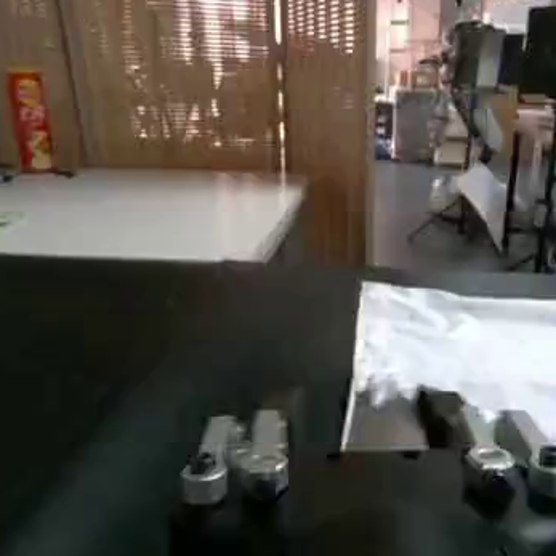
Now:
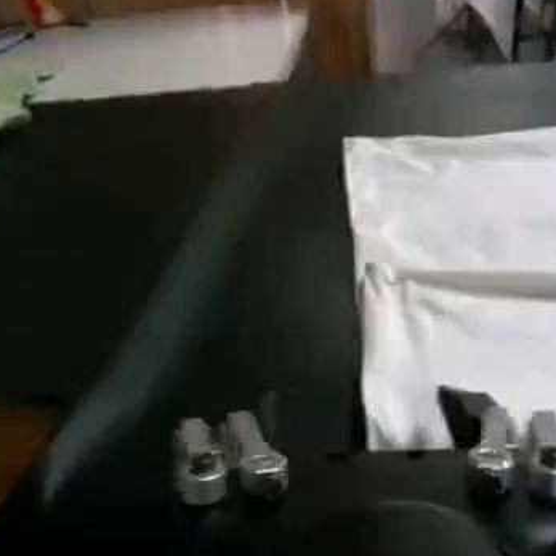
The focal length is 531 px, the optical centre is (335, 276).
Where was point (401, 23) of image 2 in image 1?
[398, 204]
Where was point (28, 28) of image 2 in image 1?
[13, 170]
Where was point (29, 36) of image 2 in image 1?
[7, 179]
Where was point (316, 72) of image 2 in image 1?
[309, 247]
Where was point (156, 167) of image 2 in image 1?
[64, 364]
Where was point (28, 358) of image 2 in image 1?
out of view
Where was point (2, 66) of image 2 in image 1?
out of view
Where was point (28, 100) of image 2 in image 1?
out of view
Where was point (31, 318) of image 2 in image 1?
out of view
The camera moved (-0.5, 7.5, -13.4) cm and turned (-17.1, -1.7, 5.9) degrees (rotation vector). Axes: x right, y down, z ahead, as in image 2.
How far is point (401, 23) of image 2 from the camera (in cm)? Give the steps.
Same point in image 1: (398, 204)
Lens distortion: small
Without the rotation = (398, 204) rotated by (17.1, 1.7, -5.9) degrees = (404, 22)
Parallax in x = 404 - 401 = 3 px, too small to triangulate
Estimated depth: about 415.6 cm
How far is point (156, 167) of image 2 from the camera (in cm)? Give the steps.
Same point in image 1: (64, 364)
Lens distortion: small
Without the rotation = (64, 364) rotated by (17.1, 1.7, -5.9) degrees = (89, 230)
Parallax in x = 89 - 156 = -67 px
Pixels from centre = 89 - 335 = -246 px
Depth = (focal length * move right - pixels from centre * move ahead) / parallax = (531 * (-0.5) - (-246) * (-13.4)) / (-67) = (-265.5 - 3296.4) / (-67) = -3561.9 / (-67) = 53.2 cm
